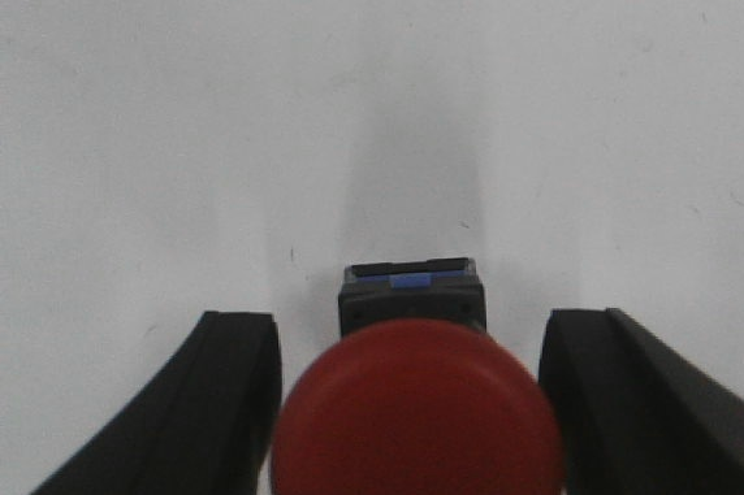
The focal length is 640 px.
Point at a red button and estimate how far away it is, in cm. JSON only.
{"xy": [414, 421], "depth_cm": 8.4}
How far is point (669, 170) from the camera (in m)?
0.163
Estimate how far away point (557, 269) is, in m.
0.163
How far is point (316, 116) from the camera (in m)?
0.158
